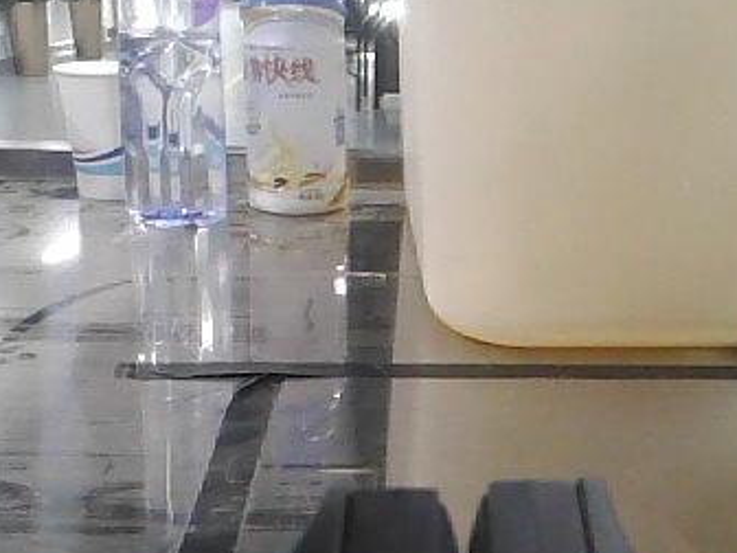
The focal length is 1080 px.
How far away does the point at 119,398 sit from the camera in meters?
0.416

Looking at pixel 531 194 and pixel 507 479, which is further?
pixel 531 194

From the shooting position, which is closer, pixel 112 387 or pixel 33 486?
pixel 33 486

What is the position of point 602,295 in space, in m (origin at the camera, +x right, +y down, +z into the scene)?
(0.098, 0.008, 0.445)

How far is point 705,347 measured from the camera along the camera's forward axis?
0.459m

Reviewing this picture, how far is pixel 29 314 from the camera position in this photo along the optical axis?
507 mm

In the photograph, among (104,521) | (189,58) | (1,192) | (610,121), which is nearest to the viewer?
(104,521)

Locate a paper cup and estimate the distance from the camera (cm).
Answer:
[86,123], 70.5 cm

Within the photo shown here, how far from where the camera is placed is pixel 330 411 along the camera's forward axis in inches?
15.74

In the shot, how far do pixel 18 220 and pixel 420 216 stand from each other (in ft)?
0.920

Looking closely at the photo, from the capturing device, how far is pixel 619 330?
45.0 cm

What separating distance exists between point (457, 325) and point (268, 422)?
11.0 centimetres

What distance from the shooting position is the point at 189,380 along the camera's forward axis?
430 mm

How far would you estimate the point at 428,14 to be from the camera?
431 millimetres

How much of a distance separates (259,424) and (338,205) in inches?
12.59

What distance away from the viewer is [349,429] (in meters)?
0.385

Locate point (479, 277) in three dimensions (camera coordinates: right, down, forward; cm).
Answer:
(4.7, 0.1, 45.0)

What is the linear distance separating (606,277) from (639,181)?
4.3 centimetres
